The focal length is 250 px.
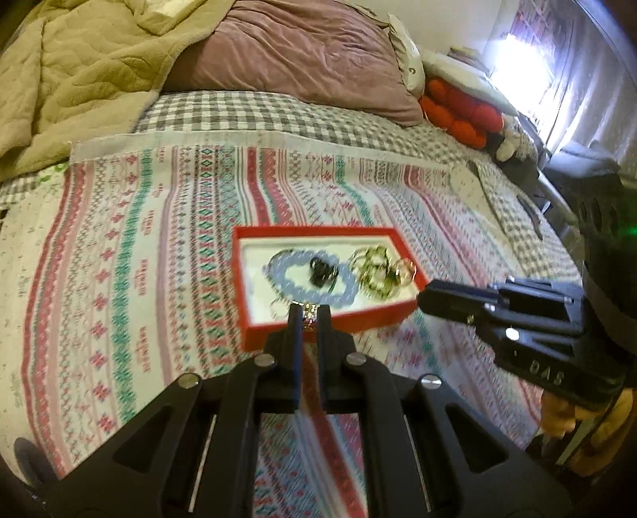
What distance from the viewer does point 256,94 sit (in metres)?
0.44

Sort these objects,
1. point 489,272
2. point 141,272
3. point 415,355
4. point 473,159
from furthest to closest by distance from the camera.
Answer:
1. point 473,159
2. point 489,272
3. point 415,355
4. point 141,272

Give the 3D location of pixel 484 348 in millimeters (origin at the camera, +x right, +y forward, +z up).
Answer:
(239, 250, -132)

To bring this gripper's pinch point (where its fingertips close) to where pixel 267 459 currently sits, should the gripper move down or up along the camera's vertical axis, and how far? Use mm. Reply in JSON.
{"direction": "down", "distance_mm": 124}

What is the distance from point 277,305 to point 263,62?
1.862 ft

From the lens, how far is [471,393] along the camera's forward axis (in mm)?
208

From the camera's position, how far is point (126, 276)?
0.19 meters

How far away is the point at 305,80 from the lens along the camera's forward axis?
51.5cm

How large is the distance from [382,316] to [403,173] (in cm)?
34.9

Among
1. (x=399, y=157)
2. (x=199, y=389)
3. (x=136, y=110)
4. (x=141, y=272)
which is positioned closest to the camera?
(x=199, y=389)

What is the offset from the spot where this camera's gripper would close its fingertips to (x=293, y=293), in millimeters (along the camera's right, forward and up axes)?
(-12, 65, 1)

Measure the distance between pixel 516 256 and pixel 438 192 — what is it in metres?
0.25

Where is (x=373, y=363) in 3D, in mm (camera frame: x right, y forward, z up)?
(22, 75, -38)

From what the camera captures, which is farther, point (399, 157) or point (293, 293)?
point (399, 157)

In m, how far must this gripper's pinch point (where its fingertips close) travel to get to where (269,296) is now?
0.07

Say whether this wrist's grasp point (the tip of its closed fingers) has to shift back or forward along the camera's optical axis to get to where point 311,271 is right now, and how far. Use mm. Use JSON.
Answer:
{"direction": "forward", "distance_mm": 86}

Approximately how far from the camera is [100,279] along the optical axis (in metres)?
0.18

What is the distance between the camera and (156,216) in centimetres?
23.7

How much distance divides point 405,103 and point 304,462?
0.90 m

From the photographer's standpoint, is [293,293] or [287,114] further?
[287,114]

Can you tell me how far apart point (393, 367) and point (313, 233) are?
158mm

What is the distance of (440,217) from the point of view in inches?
16.14

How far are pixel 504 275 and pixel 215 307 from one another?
19.23 inches

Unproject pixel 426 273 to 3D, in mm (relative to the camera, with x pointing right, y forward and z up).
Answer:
(164, 309, -30)

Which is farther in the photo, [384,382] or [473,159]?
[473,159]

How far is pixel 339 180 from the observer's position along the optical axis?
1.320ft

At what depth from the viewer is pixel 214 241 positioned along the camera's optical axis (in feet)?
0.81
